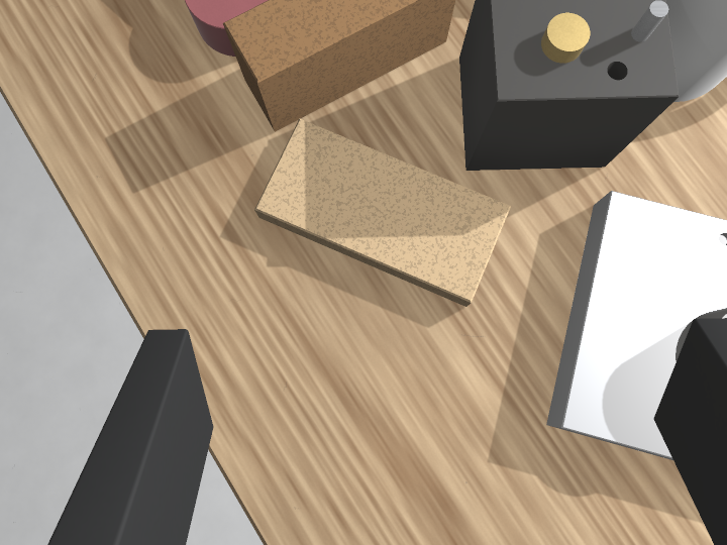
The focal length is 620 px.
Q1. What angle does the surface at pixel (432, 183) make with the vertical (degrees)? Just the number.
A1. 90

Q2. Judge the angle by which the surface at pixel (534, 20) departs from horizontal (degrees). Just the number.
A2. 0

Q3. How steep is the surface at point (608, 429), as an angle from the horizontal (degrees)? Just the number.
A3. 0

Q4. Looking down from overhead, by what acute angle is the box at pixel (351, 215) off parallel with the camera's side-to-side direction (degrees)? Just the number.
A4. 24

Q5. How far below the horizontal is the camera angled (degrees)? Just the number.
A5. 79

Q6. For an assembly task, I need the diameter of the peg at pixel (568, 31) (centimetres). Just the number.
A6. 1.6

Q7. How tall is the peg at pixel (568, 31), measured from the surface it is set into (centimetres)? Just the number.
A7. 0.8

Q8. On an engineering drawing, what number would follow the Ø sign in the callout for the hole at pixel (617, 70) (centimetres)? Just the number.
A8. 0.8

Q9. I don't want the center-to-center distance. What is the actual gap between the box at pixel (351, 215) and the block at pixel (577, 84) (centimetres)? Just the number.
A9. 1.4

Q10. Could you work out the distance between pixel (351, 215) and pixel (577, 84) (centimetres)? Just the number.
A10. 11.1

